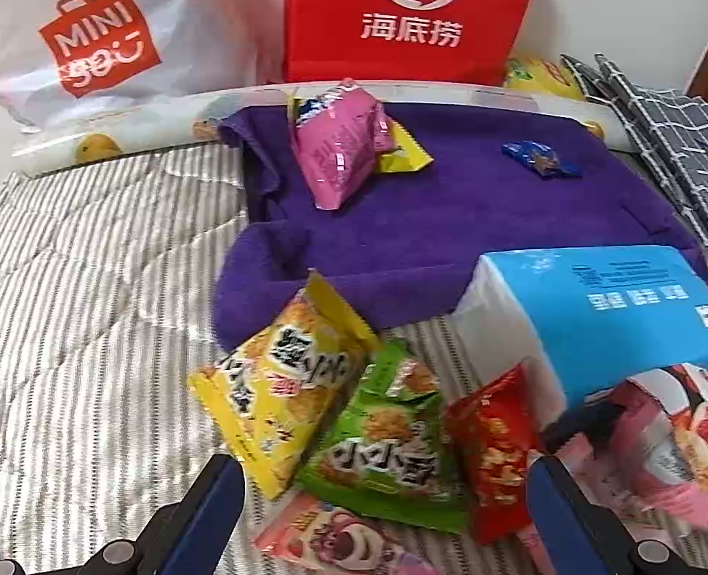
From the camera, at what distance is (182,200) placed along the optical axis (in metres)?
0.31

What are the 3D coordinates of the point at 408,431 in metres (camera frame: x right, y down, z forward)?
(0.020, 0.054, 0.162)

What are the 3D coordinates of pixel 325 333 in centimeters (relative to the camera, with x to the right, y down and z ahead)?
(-1.2, 1.8, 17.8)

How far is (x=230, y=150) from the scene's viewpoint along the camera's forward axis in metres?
0.36

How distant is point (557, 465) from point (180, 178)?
328 mm

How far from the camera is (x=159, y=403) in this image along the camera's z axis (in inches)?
7.91

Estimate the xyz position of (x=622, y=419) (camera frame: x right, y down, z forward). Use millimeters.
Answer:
(110, 52, 153)

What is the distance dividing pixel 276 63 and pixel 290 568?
0.49m

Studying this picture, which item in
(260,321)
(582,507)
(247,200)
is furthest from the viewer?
(247,200)

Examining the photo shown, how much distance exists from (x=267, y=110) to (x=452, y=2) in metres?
0.21

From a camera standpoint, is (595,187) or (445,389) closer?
(445,389)

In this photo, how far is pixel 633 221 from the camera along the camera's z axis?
329mm

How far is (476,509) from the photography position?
0.16 metres

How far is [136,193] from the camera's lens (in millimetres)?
313

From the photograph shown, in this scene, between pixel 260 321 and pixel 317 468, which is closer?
pixel 317 468

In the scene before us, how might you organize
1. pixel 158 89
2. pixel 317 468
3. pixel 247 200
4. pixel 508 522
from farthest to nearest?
pixel 158 89
pixel 247 200
pixel 317 468
pixel 508 522

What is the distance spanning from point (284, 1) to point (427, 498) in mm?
484

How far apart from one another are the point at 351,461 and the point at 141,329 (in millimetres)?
142

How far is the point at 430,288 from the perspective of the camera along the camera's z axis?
0.23 metres

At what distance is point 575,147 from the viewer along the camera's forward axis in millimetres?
395

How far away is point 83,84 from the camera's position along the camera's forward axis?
30.5cm

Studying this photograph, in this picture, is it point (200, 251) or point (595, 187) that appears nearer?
point (200, 251)

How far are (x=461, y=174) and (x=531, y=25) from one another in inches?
12.72
